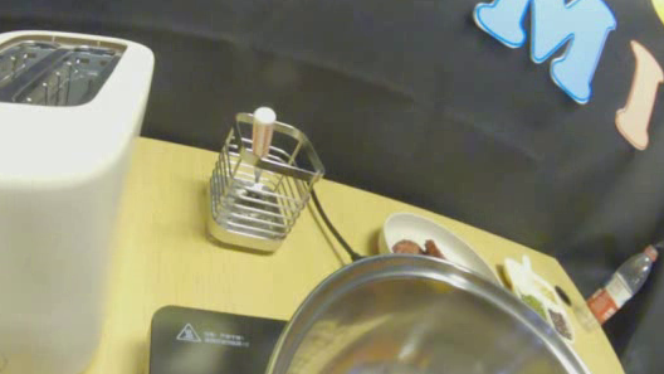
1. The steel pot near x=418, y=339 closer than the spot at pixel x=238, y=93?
yep
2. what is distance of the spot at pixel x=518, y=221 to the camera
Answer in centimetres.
90.2 centimetres
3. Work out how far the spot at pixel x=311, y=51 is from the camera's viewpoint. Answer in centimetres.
49.1 centimetres
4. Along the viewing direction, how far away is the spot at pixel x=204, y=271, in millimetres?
330 millimetres
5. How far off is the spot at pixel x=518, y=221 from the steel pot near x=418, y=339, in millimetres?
751 millimetres
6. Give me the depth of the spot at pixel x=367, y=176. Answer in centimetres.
65.3 centimetres
